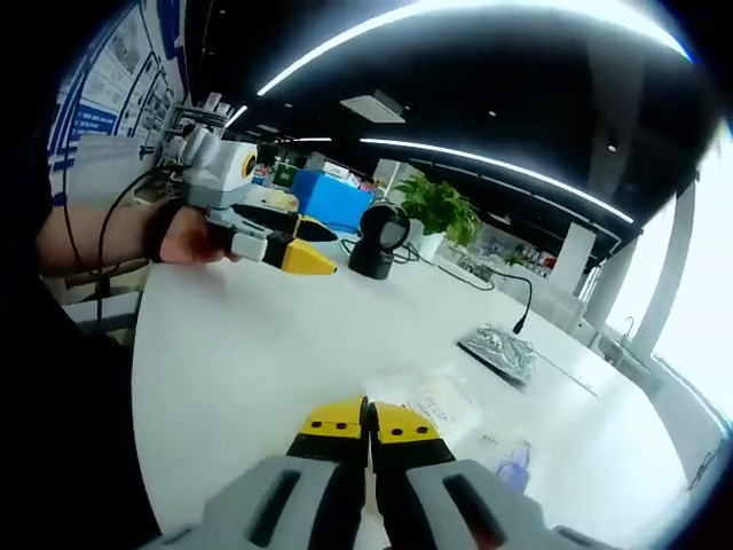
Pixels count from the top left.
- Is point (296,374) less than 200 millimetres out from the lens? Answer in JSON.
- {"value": true}
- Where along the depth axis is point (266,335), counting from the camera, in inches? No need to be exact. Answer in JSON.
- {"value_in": 7}
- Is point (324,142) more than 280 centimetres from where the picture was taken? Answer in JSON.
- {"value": true}
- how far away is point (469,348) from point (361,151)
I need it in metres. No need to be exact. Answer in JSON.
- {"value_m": 5.96}
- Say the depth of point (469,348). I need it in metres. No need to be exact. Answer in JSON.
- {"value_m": 0.31}
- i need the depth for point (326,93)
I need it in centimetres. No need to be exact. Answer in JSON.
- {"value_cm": 342}
